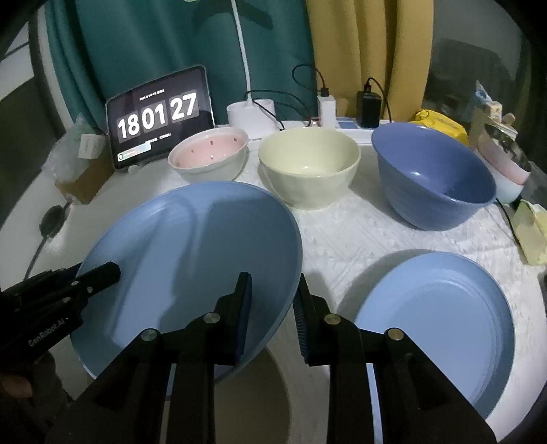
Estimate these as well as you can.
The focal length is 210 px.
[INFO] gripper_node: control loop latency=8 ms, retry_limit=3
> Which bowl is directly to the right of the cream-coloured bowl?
The deep blue bowl is directly to the right of the cream-coloured bowl.
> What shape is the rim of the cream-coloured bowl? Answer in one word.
Round
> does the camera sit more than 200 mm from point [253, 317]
No.
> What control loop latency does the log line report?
The log line reports a control loop latency of 8 ms.
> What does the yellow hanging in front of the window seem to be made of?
It seems to be made of fabric.
